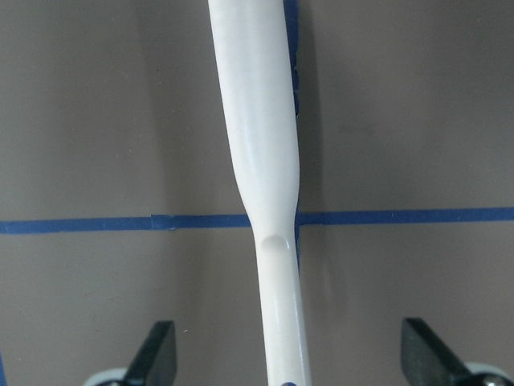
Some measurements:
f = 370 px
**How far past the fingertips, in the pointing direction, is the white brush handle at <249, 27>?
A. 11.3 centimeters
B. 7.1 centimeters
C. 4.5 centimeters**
C. 4.5 centimeters

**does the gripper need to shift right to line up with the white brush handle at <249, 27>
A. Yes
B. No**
B. No

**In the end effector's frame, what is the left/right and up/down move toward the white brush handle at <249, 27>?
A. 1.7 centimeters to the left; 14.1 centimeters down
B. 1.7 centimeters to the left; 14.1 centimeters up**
B. 1.7 centimeters to the left; 14.1 centimeters up

